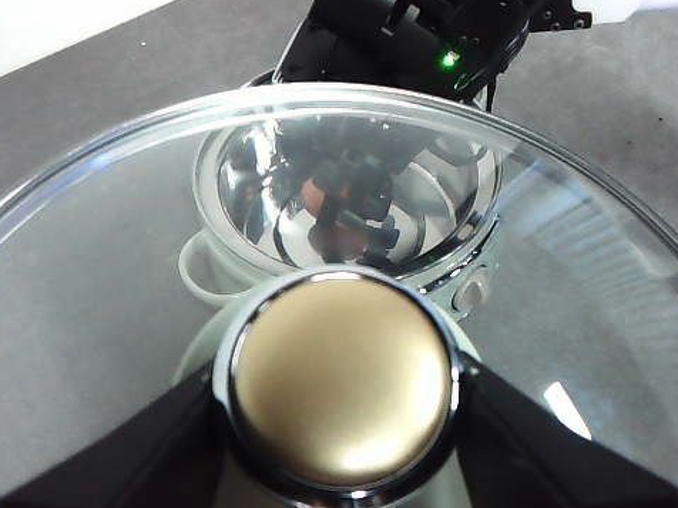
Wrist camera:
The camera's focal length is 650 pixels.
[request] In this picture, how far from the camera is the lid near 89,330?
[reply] about 57.1 centimeters
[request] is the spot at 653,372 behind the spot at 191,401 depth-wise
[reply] yes
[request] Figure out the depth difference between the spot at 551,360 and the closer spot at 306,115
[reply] about 32.2 centimeters
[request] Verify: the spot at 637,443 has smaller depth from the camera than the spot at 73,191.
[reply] no
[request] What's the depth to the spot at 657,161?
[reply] about 65.6 centimeters
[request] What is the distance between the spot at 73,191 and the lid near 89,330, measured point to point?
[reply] about 43.0 centimeters
